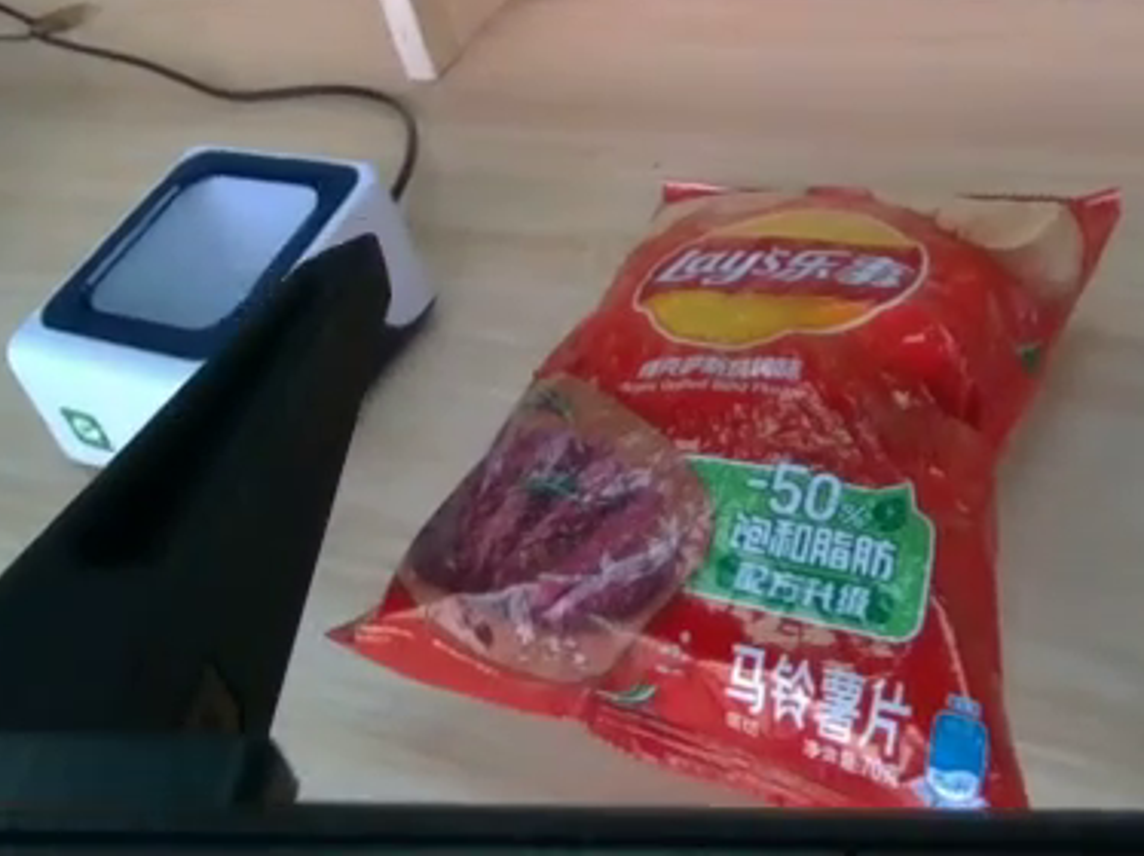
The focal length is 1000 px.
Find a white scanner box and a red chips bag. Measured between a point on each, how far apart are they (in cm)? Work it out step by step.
White scanner box: at (243, 212), depth ≈ 34.2 cm
Red chips bag: at (698, 567), depth ≈ 21.6 cm
Offset across the image ≈ 18.1 cm
Depth offset = 34.2 - 21.6 = 12.6 cm
Straight-line distance = √(offset across the image² + depth offset²) = √(18.1² + 12.6²) = 22.1 cm
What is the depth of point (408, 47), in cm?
50.5
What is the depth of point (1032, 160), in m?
0.390
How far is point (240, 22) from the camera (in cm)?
59.9
